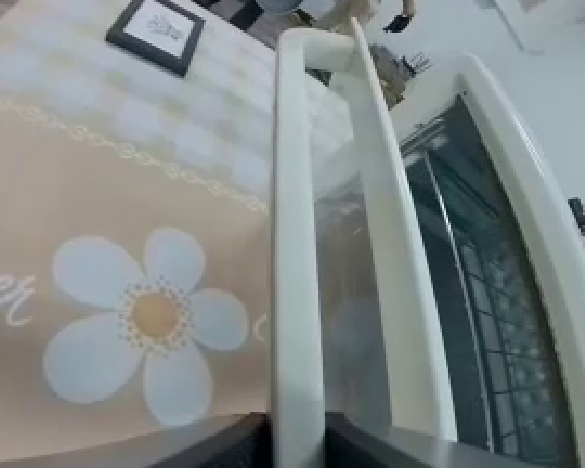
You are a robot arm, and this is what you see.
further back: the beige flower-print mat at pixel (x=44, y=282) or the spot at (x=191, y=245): The spot at (x=191, y=245)
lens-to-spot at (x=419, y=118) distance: 271 millimetres
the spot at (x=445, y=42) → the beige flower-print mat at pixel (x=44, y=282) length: 3774 millimetres
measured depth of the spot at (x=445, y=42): 2910 millimetres
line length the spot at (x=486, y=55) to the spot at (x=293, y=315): 4034 millimetres
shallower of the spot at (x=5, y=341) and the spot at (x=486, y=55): The spot at (x=5, y=341)
